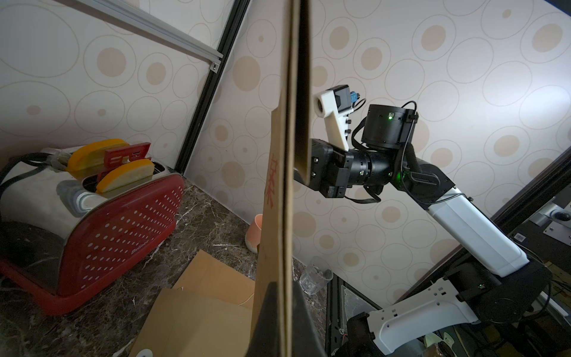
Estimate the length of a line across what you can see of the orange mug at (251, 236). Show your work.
Real span ≈ 11.2 cm
Endpoints: (250, 250), (255, 215)
Span in the image = √((255 − 250)² + (250 − 215)²) = 35 px
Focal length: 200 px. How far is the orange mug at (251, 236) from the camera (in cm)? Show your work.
Depth = focal length × real span ÷ span in the image = 200 × 11.2 ÷ 35 = 64.0 cm
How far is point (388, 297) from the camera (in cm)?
77.6
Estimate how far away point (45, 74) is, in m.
0.35
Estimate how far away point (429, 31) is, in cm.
55.4
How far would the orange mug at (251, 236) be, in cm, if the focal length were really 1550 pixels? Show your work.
Depth = focal length × real span ÷ span in the image = 1550 × 11.2 ÷ 35 = 496.0 cm
